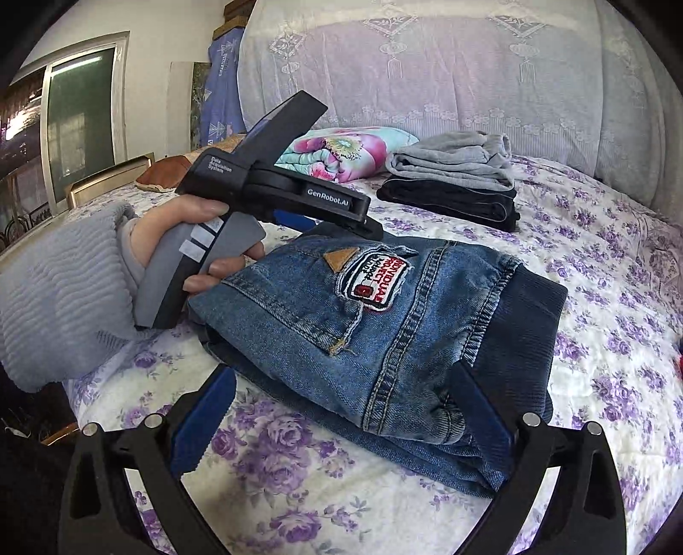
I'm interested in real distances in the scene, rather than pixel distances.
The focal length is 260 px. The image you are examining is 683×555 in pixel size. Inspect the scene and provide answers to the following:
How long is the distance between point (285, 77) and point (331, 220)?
112.9cm

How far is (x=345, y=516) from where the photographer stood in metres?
0.088

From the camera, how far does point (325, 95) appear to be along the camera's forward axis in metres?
0.833

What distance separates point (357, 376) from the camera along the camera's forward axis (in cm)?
11.7

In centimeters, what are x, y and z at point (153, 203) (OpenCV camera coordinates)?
(-48.8, -22.7, 51.9)

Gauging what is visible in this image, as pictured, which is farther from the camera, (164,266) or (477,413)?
(164,266)

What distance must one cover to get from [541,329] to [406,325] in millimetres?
76

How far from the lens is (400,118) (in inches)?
29.69

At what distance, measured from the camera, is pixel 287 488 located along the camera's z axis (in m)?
0.100

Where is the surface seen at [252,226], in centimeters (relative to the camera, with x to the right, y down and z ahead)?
(-7.3, -5.3, 19.9)

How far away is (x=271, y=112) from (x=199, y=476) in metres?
0.244

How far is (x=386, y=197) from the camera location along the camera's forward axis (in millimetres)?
509

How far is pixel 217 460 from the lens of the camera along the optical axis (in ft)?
0.355

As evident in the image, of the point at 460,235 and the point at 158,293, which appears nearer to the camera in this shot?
the point at 158,293

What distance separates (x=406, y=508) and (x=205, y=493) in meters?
0.100

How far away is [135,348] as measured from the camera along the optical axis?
0.544 feet

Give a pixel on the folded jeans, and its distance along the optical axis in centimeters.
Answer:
[383,325], 13.0 centimeters

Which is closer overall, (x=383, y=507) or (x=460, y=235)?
(x=383, y=507)
